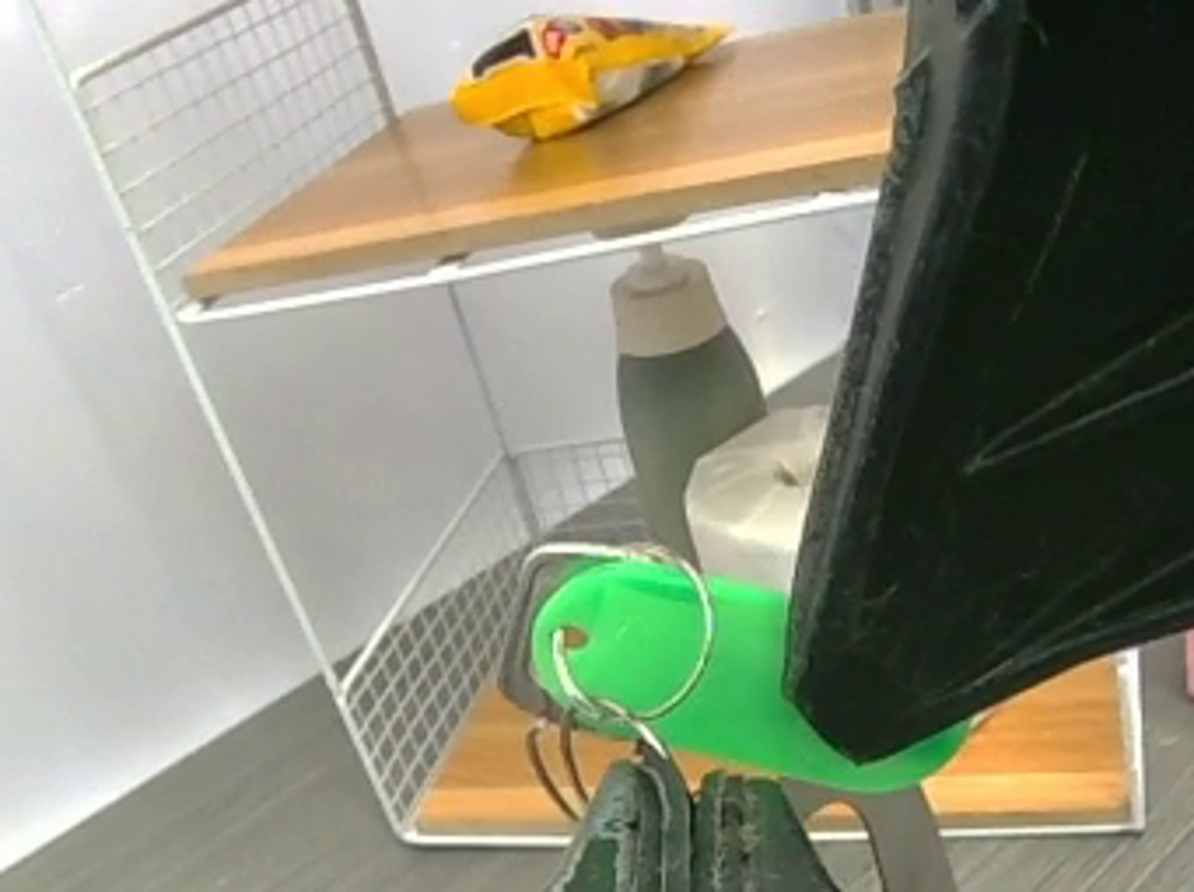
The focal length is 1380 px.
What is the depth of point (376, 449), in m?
0.72
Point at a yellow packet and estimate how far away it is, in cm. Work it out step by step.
Pixel: (554, 75)
Endpoints: (591, 19), (591, 120)
Apparent span = 120 − 19 = 101 px
True span ≈ 3.4 cm
Depth = focal length × true span ÷ apparent span = 1380 × 3.4 ÷ 101 = 46.5 cm
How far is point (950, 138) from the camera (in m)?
0.10
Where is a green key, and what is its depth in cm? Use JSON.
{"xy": [632, 613], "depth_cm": 14.4}
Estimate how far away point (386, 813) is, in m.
0.57
